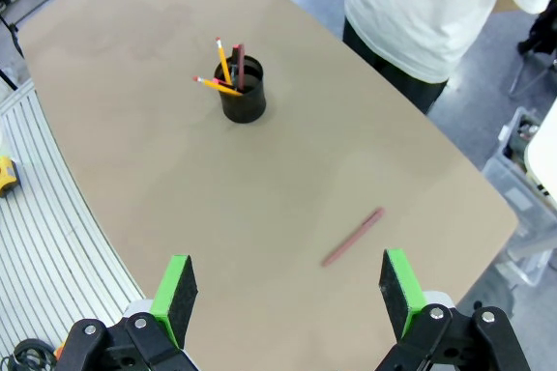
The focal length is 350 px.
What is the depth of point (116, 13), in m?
0.760
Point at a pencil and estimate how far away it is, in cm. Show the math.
Pixel: (380, 211)
Endpoints: (323, 266), (383, 209)
Size in pixels = √((383 − 323)² + (266 − 209)²) = 83 px
True size ≈ 13.9 cm
Depth = focal length × true size / size in pixels = 350 × 13.9 / 83 = 58.6 cm
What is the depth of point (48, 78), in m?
0.692
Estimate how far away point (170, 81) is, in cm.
67.9
